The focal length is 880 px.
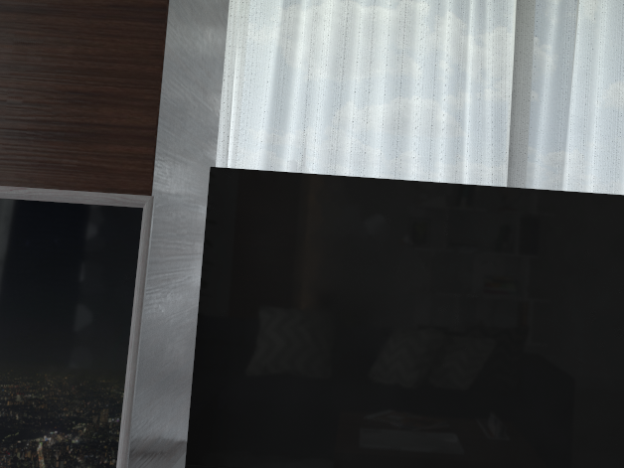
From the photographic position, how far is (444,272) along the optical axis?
2056mm

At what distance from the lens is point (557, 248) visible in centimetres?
204

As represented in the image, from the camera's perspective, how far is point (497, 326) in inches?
80.6

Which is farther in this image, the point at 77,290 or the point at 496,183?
the point at 496,183

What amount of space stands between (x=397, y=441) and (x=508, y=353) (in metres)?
0.33

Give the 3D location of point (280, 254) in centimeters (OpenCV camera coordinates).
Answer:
(-7, 5, 208)

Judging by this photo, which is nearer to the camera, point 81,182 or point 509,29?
point 81,182

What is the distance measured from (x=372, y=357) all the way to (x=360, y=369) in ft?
0.13

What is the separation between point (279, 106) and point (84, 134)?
1.50 m

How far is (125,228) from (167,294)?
1.00ft

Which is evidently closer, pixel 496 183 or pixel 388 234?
pixel 388 234

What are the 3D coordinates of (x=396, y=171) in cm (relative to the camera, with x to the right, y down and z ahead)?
(33, -24, 337)

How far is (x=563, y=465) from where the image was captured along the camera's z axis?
2038 mm

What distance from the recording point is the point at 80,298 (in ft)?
6.33

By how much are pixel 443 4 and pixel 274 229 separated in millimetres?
1724

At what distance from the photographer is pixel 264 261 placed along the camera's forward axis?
6.82ft

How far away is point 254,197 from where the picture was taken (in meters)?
2.08

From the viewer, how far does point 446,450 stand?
205cm

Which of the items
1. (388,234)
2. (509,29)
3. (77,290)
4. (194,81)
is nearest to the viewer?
(77,290)

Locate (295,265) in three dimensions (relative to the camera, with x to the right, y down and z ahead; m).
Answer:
(-0.04, 0.07, 2.07)

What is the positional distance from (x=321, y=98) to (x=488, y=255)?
159 cm

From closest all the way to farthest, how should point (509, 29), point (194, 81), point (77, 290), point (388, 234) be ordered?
point (77, 290), point (388, 234), point (194, 81), point (509, 29)

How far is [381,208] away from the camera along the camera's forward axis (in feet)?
6.78
